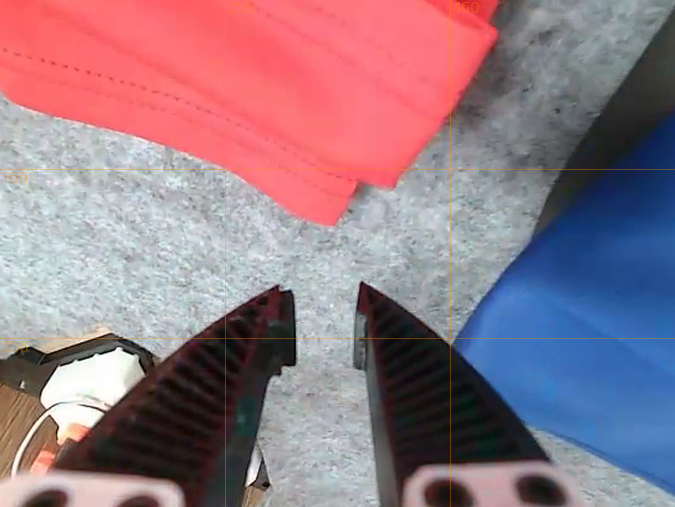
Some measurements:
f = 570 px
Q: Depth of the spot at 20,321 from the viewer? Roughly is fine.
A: Approximately 24 centimetres
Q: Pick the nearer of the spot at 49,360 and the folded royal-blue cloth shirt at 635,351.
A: The folded royal-blue cloth shirt at 635,351
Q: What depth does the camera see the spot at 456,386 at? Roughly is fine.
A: Approximately 10 centimetres
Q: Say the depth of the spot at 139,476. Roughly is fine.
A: Approximately 8 centimetres
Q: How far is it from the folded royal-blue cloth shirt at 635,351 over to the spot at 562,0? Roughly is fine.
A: Approximately 8 centimetres
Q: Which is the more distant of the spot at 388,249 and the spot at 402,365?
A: The spot at 388,249
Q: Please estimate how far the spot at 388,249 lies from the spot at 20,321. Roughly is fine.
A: Approximately 17 centimetres
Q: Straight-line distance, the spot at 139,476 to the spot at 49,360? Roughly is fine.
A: Approximately 21 centimetres
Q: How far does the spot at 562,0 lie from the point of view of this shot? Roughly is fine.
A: Approximately 12 centimetres
